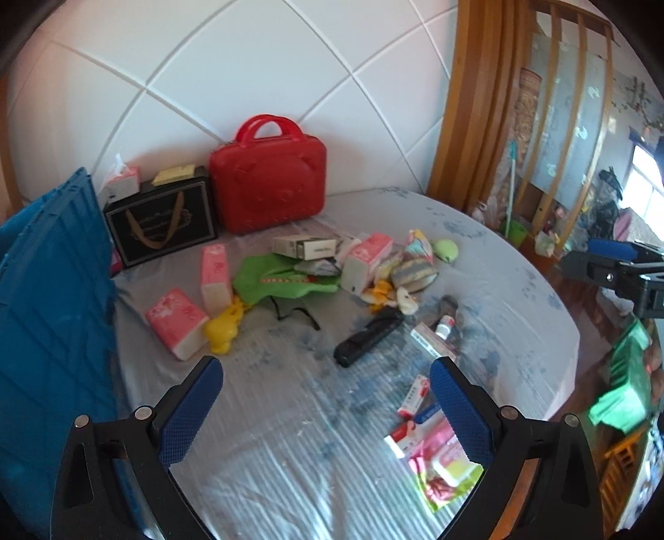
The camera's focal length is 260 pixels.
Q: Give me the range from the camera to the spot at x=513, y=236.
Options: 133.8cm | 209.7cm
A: 133.8cm
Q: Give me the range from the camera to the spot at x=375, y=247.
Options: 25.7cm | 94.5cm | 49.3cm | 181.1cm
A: 49.3cm
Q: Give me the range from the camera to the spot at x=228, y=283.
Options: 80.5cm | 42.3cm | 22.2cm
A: 42.3cm
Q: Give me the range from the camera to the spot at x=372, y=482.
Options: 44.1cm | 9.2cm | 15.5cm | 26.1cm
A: 26.1cm
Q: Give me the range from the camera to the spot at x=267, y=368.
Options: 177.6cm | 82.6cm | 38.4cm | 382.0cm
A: 38.4cm
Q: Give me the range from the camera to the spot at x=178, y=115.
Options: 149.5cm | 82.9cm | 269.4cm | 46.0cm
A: 46.0cm
